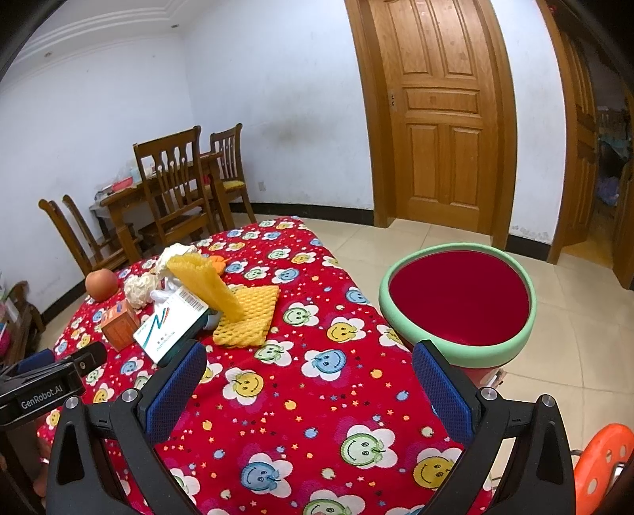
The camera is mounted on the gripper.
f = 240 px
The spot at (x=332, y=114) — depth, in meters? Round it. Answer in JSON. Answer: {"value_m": 1.48}
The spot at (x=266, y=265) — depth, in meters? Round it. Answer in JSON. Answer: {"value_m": 0.37}
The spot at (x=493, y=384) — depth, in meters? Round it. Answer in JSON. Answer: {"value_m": 0.37}
